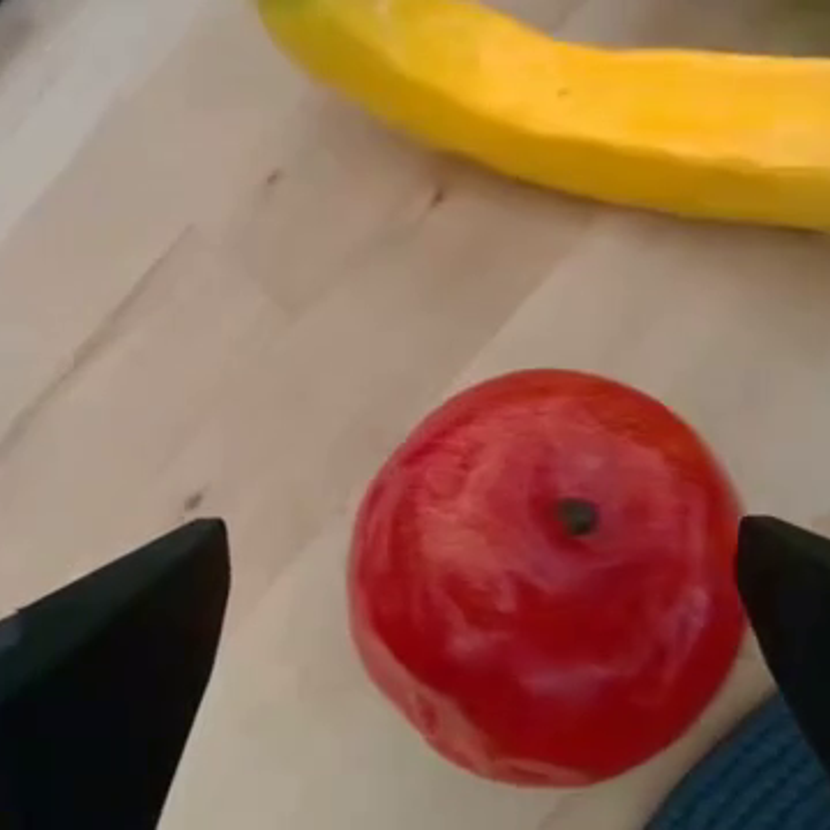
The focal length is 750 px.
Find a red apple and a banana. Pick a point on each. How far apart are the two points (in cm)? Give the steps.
Red apple: pixel (545, 572), depth ≈ 12.0 cm
Banana: pixel (708, 127), depth ≈ 16.8 cm
Gap in the image plane ≈ 10.2 cm
Depth gap = 16.8 − 12.0 = 4.8 cm
Total distance = √(gap in the image plane² + depth gap²) = √(10.2² + 4.8²) = 11.3 cm
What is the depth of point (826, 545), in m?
0.09
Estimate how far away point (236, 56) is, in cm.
22.7
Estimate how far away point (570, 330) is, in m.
0.20
